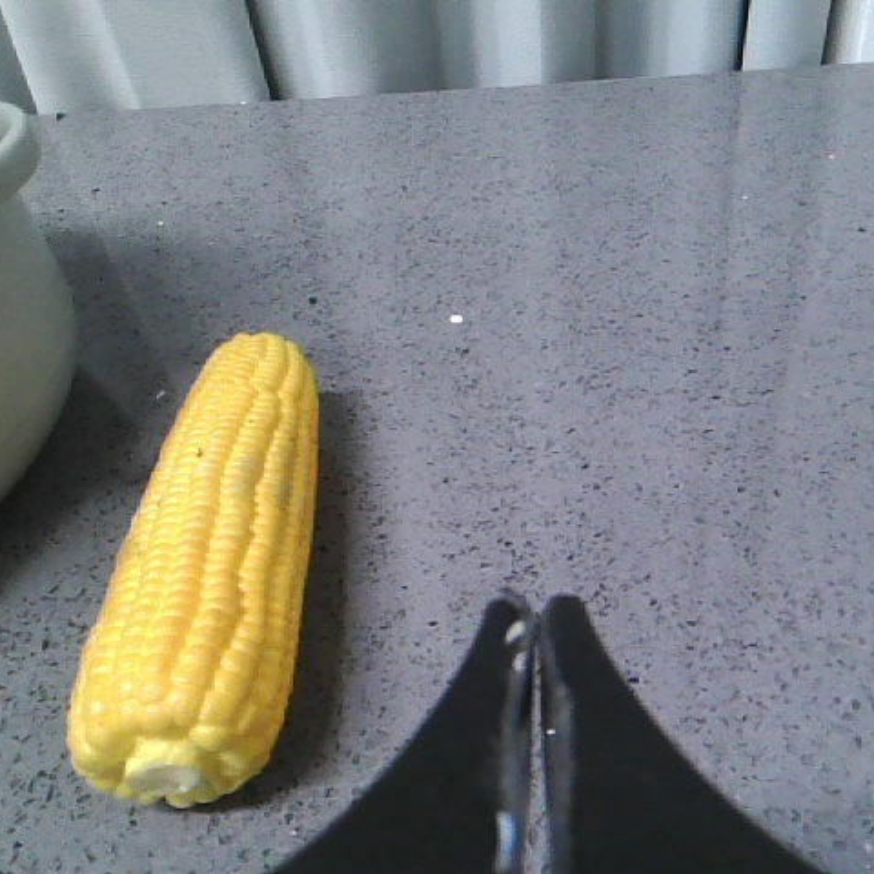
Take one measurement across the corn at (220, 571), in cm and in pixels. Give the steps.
Physical size ≈ 4.7 cm
Edge pixels: (121, 548), (304, 591)
Apparent size = √((304 − 121)² + (591 − 548)²) = 188 px
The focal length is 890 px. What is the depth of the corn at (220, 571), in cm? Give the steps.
Distance = focal length × physical size / apparent size = 890 × 4.7 / 188 = 22.2 cm
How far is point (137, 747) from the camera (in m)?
0.201
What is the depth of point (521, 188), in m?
0.468
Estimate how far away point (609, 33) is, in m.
0.590
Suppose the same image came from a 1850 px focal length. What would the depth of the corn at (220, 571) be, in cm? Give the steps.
Distance = focal length × physical size / apparent size = 1850 × 4.7 / 188 = 46.2 cm
